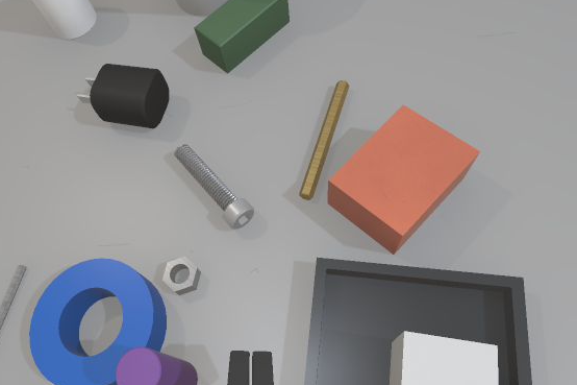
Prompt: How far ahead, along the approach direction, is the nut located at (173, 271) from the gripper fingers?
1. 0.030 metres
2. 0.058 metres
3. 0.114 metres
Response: 2. 0.058 metres

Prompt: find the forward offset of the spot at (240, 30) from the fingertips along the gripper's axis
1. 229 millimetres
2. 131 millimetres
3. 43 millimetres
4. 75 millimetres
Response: 2. 131 millimetres

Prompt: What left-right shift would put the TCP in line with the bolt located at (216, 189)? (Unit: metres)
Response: left 0.019 metres

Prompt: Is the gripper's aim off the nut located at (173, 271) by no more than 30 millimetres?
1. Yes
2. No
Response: 2. No

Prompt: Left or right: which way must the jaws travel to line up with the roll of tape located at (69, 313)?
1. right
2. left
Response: 2. left

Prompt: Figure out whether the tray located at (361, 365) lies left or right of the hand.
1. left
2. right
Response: 2. right

